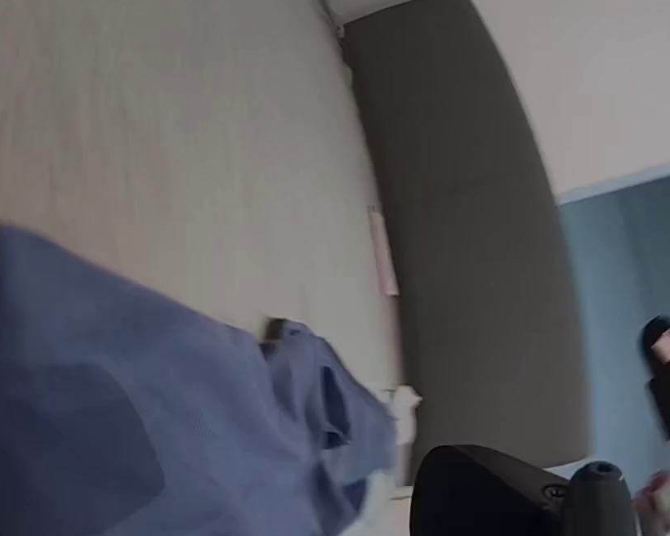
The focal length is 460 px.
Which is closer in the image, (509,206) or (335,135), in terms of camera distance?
(335,135)

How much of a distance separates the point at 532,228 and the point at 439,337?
37.9cm

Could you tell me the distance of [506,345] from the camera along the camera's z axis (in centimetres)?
116.5

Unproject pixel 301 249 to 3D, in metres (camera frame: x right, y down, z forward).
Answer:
(-0.034, -0.018, 0.472)

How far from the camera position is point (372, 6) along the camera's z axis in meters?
1.570

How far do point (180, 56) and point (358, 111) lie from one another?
1198 mm

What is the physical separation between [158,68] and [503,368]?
1.117 m

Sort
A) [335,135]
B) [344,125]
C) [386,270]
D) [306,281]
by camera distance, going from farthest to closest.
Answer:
1. [386,270]
2. [344,125]
3. [335,135]
4. [306,281]

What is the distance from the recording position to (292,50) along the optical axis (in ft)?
2.124

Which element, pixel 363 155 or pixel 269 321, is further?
pixel 363 155

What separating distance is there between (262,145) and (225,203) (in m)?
0.125

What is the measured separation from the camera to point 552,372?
3.678ft

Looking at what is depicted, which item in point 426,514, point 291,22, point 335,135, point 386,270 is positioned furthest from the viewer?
point 386,270

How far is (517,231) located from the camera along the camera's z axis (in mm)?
1228

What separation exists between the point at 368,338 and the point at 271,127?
47.0 cm

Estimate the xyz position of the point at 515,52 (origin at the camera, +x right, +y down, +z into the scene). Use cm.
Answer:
(64.8, -66.9, 141.1)

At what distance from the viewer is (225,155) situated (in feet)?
1.039

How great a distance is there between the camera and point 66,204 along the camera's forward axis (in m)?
0.153

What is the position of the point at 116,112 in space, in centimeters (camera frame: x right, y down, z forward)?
(-10.0, -7.5, 19.3)

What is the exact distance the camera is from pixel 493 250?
1.232 m

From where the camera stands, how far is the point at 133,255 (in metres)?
0.192

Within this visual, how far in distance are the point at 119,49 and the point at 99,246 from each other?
11.2 cm

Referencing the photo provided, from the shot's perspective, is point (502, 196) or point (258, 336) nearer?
point (258, 336)
